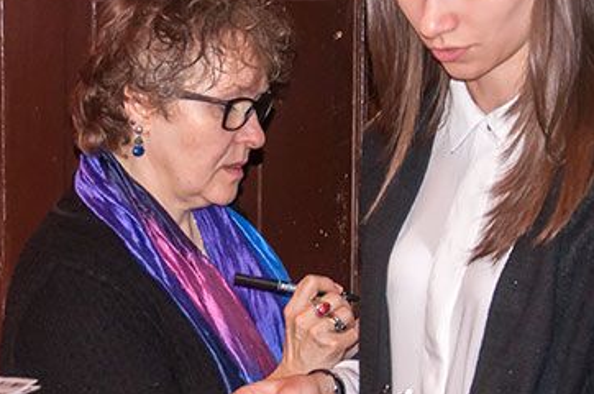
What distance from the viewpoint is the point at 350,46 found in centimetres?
361

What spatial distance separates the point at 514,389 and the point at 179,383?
66 centimetres

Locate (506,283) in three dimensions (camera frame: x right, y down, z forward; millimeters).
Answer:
(284, 117, 2058)

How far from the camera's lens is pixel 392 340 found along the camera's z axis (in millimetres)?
2285

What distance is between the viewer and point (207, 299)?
104 inches

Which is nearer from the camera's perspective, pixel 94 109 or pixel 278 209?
pixel 94 109

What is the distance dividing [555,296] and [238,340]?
78 cm

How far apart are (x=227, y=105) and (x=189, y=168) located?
129 mm

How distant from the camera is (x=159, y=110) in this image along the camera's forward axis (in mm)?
2664

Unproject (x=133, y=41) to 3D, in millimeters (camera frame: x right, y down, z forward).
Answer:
(-288, -274, 2678)

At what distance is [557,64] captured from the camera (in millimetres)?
2112

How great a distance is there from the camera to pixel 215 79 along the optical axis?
2665 millimetres

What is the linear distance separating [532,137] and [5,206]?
4.40 feet

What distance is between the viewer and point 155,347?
2454 millimetres

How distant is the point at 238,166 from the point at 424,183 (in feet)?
1.65

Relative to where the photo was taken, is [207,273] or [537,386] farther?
[207,273]

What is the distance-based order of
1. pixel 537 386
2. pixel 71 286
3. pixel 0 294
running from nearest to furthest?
1. pixel 537 386
2. pixel 71 286
3. pixel 0 294

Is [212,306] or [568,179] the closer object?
[568,179]

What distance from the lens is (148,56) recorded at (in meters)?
2.66

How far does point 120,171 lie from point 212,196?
0.18m

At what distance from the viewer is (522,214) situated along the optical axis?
2.07 m

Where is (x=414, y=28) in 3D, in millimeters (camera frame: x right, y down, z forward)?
(177, -253, 2298)

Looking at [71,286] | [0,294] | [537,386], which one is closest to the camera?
[537,386]
